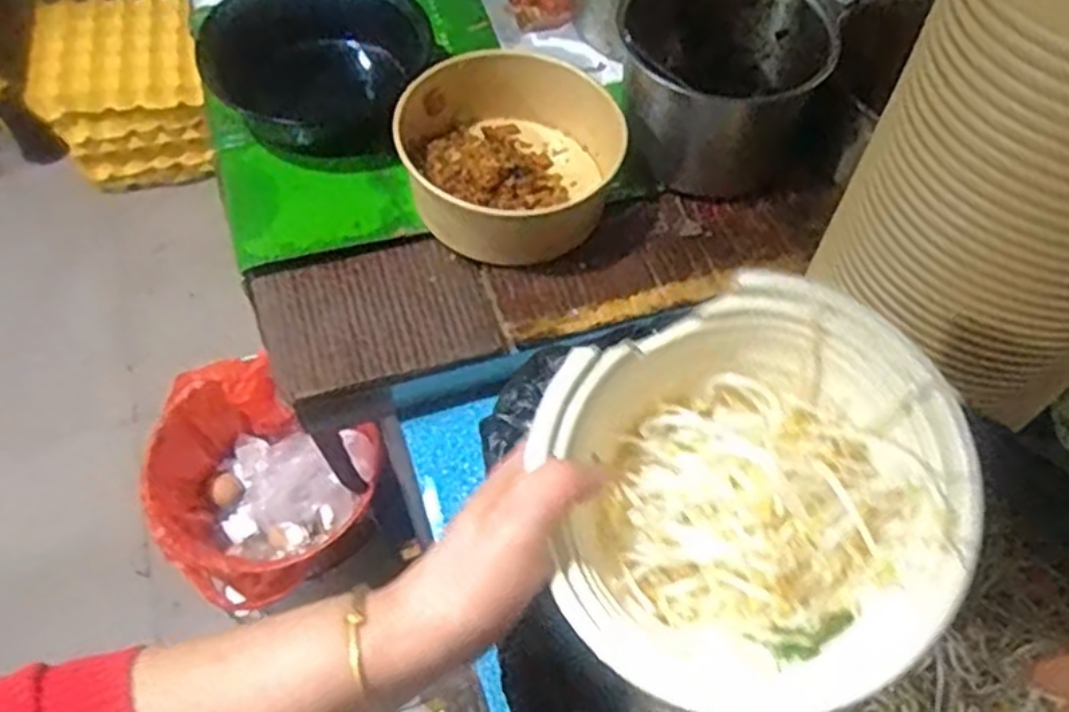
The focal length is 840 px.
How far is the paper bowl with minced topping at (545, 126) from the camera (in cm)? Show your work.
Endpoints: (393, 140), (629, 140)
Real span ~ 17.6 cm
Span in pixels = 629 - 393 = 236 px
Depth = focal length * real span / span in pixels = 840 * 17.6 / 236 = 62.6 cm
